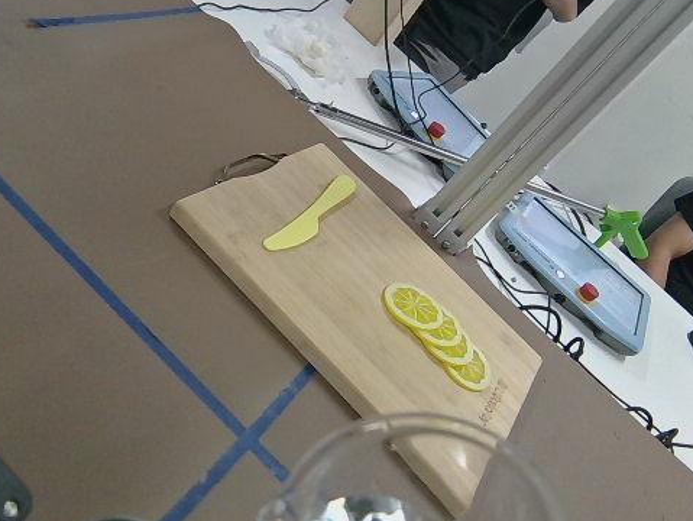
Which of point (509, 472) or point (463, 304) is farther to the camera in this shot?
point (463, 304)

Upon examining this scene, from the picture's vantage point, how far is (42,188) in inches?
19.36

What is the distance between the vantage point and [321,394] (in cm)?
51.6

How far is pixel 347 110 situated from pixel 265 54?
0.522 ft

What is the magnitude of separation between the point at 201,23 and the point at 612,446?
2.151 ft

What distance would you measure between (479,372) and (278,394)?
0.680 ft

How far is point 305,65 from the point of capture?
3.591ft

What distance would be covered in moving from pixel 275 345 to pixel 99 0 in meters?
0.431

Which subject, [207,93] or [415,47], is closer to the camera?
[207,93]

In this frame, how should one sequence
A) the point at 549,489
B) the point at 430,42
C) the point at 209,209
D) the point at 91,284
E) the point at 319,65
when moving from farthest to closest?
the point at 430,42
the point at 319,65
the point at 549,489
the point at 209,209
the point at 91,284

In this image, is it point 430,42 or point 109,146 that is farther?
point 430,42

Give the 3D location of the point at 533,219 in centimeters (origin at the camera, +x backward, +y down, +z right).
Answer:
(-115.0, -7.1, 32.2)

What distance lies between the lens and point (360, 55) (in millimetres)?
1272

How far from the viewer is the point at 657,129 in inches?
93.62

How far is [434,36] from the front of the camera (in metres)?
1.540

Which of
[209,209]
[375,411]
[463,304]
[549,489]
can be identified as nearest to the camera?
[375,411]

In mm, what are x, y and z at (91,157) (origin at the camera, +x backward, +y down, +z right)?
(-540, -84, -206)

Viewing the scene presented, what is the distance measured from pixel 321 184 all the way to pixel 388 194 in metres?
0.110

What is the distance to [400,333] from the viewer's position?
0.588 m

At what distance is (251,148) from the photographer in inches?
26.55

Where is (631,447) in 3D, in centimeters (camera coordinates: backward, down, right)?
(-71.7, 19.9, 30.3)

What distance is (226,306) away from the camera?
0.519 meters

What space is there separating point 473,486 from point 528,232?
66.1 centimetres
